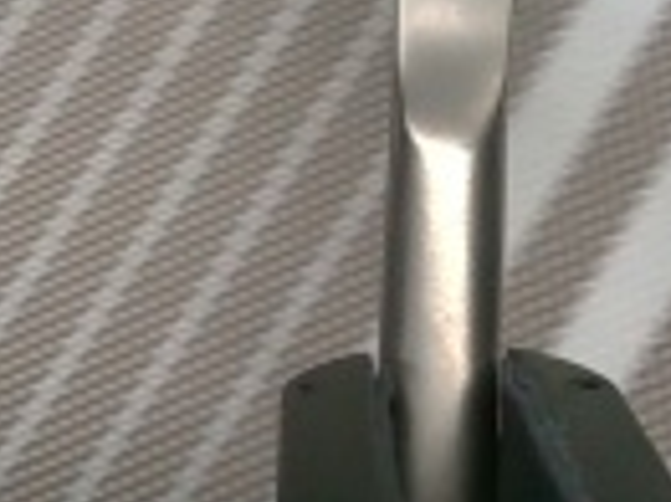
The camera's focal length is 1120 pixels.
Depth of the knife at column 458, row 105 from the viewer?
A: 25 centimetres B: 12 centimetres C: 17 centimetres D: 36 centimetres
B

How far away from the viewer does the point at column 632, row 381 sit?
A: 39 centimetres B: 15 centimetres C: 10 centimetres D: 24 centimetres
B

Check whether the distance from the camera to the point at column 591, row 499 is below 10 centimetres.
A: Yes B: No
A

